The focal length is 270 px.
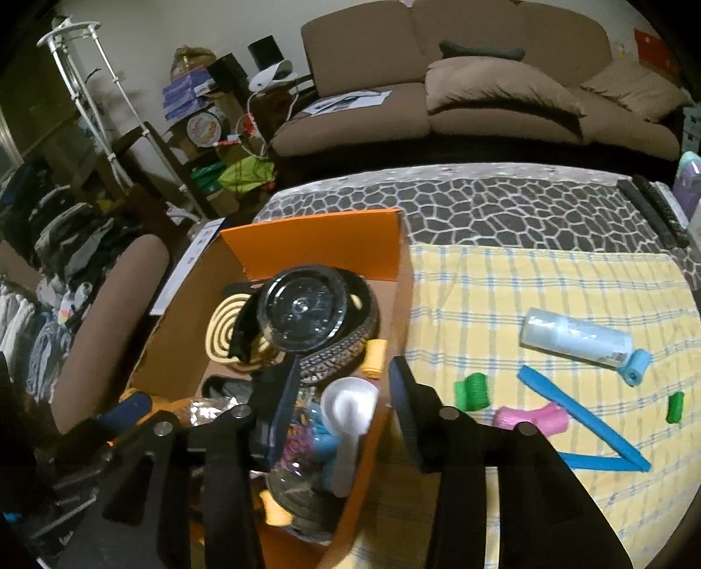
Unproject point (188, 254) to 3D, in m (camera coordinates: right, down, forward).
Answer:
(-0.518, -0.121, 0.783)

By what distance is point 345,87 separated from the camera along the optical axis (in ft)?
3.583

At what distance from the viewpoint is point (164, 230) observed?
72.4 cm

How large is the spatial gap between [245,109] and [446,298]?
1.723m

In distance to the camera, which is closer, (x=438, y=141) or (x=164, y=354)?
(x=164, y=354)

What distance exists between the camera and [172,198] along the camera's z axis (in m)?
1.239

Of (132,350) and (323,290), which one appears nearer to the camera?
(323,290)

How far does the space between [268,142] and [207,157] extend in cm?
65.8

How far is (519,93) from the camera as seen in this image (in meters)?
0.495

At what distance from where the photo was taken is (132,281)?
61.3 centimetres

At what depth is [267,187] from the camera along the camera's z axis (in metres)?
1.176

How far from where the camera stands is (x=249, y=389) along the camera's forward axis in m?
0.242

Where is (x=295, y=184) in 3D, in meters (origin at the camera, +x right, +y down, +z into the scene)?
(-0.209, -0.459, 1.092)

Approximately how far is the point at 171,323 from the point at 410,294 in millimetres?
260

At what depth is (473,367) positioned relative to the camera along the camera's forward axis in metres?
0.211

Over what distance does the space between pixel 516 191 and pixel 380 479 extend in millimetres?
409

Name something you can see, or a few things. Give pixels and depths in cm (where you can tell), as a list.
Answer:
- box (307, 241): 28.4 cm
- white plastic scoop (351, 407): 17.9 cm
- brown sofa (482, 101): 57.6 cm
- blue cap (638, 364)
- yellow checked cloth (504, 280): 24.9 cm
- chair (110, 315)

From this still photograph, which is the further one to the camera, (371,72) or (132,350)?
(371,72)
